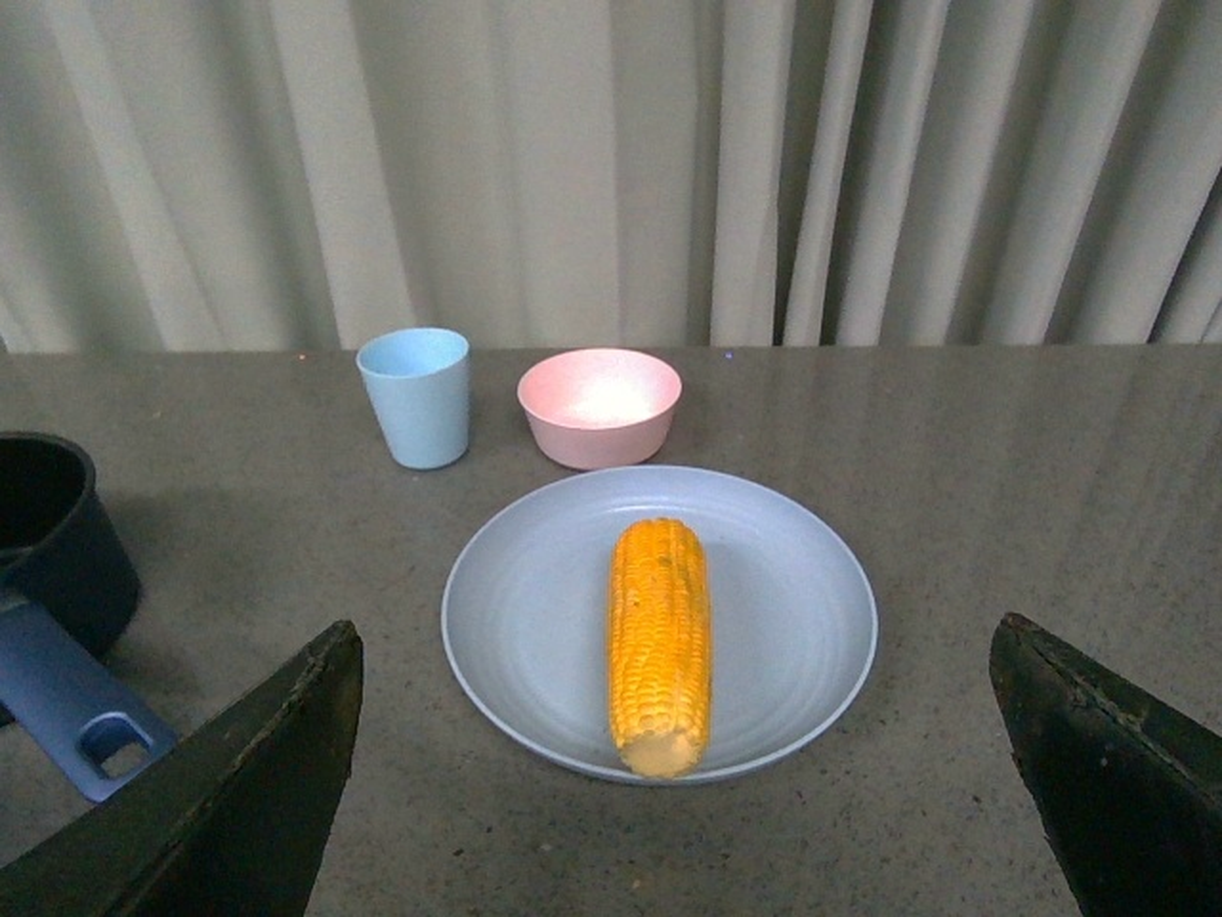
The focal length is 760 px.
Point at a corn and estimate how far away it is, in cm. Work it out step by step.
Position in the image: (659, 616)
Edge pixels: (608, 647), (711, 647)
Size in pixels = 711 - 608 = 103 px
True size ≈ 4.6 cm
Depth = focal length * true size / size in pixels = 760 * 4.6 / 103 = 33.9 cm
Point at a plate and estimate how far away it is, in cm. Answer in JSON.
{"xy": [524, 606], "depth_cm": 42.5}
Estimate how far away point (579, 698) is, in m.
0.37
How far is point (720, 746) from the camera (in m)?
0.35
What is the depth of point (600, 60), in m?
0.56
